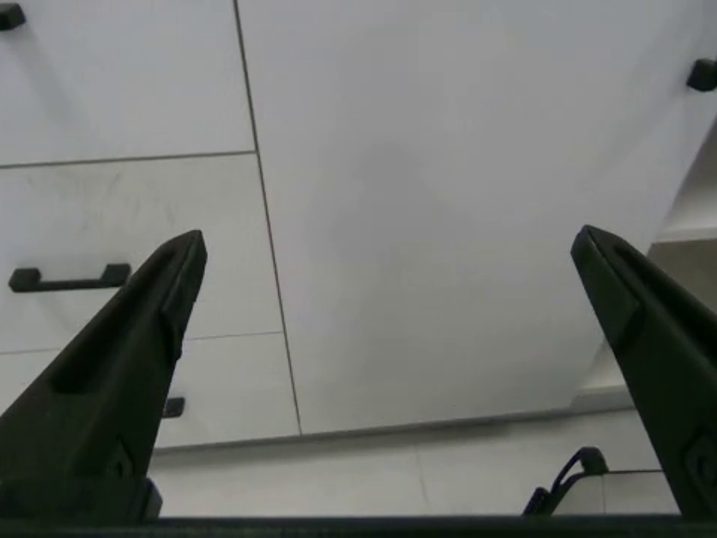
Please estimate how far the surface at <423, 214> lies from the surface at <353, 220>. No need to be exact.
=> Somewhere around 7 cm.
For this image, determine the depth of the surface at <423, 214>. No need to be exact.
=> I'd estimate 45 cm.
Along the viewing direction, how far away is the surface at <502, 90>? No need to be exact.
=> About 38 cm.
How far apart are the surface at <502, 90> and the surface at <218, 150> in real space, point to point? No need to be exact.
=> Estimated: 23 cm.
